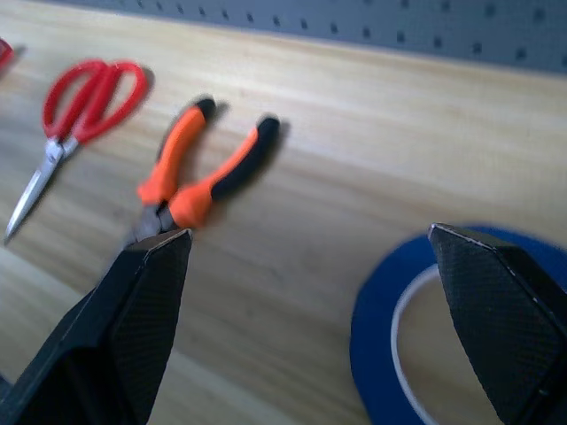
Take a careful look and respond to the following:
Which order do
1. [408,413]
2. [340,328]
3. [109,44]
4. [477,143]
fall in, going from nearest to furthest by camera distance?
[408,413]
[340,328]
[477,143]
[109,44]

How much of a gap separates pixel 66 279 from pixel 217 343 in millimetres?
111

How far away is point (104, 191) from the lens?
9.39 inches

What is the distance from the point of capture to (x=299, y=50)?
0.854 feet

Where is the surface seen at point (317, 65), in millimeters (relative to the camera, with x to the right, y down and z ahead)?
(28, -105, 249)

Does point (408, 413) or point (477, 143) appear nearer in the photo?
point (408, 413)

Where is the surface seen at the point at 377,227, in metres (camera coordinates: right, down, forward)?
(0.052, 0.008, 0.182)

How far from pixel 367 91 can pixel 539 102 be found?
3.82 inches

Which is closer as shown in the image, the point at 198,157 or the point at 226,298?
the point at 226,298

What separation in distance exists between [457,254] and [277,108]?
17.6 cm

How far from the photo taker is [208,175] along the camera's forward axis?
221 mm

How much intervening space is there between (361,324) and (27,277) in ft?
0.683

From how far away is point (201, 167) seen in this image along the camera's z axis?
0.740 feet

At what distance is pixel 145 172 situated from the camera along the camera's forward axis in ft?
0.778

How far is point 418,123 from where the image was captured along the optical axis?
0.207 metres

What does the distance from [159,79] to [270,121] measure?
121mm

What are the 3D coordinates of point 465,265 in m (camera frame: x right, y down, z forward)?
(0.045, 0.013, 0.084)

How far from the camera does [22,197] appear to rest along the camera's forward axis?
0.252 meters

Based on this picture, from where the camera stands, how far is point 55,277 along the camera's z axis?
0.708ft

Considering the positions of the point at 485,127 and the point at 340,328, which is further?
the point at 485,127

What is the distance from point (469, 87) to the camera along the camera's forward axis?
0.692ft

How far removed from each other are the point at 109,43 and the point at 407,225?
1.027 feet

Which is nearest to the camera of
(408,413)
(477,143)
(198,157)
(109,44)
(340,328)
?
(408,413)
